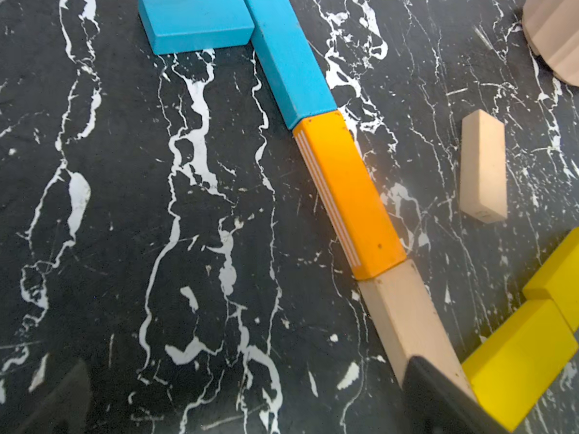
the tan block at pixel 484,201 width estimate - 30 millimetres
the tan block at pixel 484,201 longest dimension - 77 millimetres
